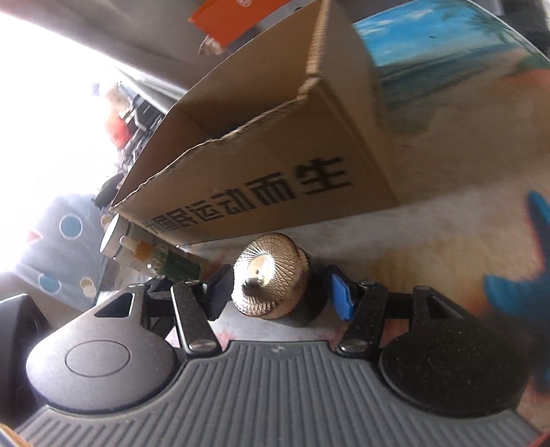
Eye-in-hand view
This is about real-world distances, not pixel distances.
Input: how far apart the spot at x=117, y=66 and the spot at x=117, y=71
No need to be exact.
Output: 8 cm.
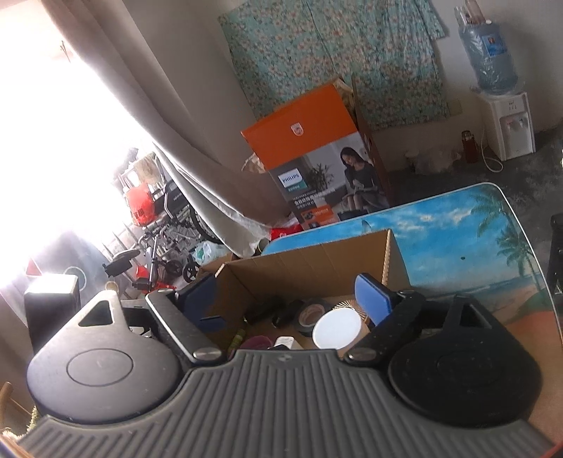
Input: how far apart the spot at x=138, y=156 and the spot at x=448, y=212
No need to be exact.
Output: 264 cm.
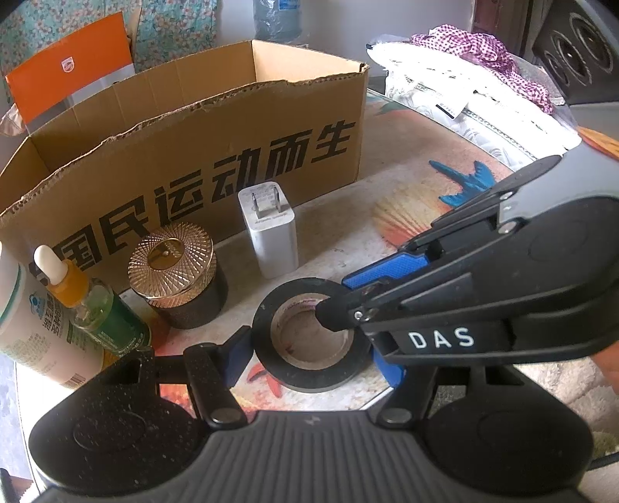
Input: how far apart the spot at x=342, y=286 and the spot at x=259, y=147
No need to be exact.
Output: 11 cm.
